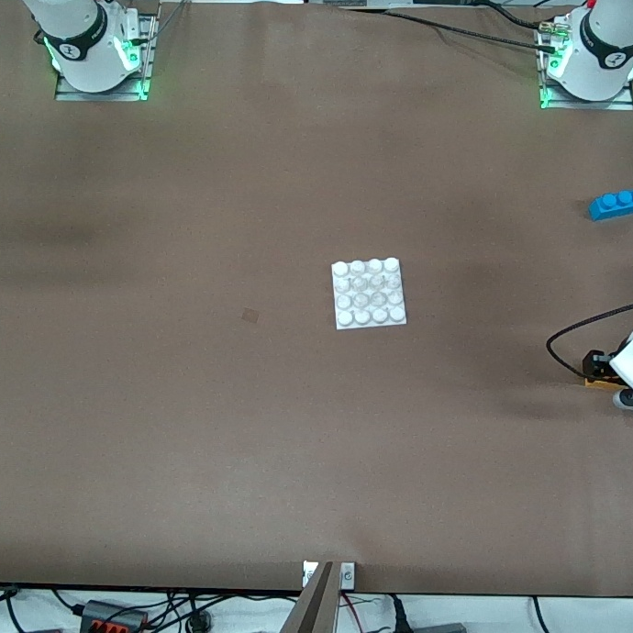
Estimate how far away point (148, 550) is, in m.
0.977
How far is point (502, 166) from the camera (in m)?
1.211
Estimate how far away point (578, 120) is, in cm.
124.1
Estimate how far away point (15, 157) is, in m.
1.221
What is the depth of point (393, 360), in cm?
108.3
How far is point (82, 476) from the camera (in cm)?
101.6
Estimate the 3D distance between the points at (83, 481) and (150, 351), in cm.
24.4
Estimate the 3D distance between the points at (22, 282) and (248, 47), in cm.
67.6
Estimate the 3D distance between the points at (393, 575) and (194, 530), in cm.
33.2
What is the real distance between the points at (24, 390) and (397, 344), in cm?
67.3
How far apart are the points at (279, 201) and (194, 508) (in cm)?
59.1
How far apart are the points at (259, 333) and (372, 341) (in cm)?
20.9
